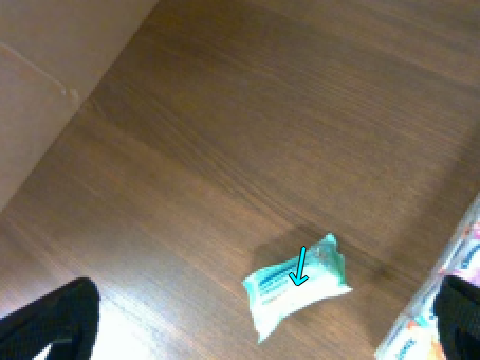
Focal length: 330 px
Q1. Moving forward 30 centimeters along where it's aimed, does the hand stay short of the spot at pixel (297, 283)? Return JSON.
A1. {"estimate": false}

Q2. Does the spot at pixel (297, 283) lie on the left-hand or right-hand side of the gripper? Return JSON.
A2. {"estimate": "right"}

